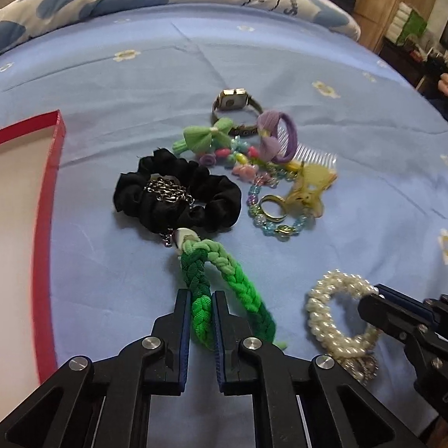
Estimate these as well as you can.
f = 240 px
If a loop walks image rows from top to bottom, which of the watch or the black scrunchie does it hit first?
the watch

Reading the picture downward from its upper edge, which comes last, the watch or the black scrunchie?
the black scrunchie

